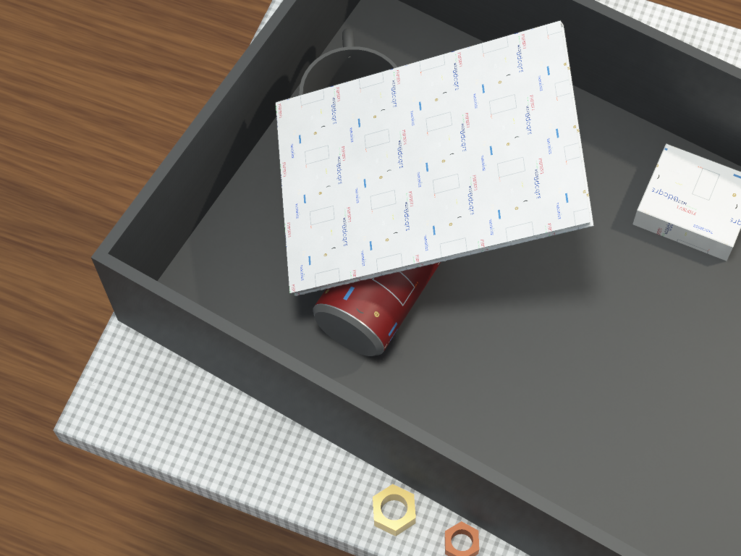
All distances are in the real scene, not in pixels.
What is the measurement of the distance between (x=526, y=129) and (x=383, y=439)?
0.255 meters

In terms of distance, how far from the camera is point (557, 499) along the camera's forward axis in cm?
116.8

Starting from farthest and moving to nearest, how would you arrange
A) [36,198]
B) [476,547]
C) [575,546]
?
[36,198] > [476,547] > [575,546]

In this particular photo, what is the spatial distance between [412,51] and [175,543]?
851 mm

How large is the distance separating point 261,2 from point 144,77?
21.6cm

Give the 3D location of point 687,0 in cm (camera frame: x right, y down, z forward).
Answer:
(48.0, -42.1, 227.4)

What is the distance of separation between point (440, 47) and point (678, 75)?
226 millimetres

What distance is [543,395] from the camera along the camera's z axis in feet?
3.952

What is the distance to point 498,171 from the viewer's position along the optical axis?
1130mm

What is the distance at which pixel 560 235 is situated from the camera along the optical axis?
126.5 centimetres

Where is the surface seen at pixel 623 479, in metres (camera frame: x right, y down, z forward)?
(0.198, 0.158, 1.174)

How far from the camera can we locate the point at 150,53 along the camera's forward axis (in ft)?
7.378

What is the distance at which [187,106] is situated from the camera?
220.9 cm

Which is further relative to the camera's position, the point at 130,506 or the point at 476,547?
the point at 130,506

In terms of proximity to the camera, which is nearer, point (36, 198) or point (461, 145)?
point (461, 145)

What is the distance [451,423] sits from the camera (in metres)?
1.196

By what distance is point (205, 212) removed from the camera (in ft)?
4.186
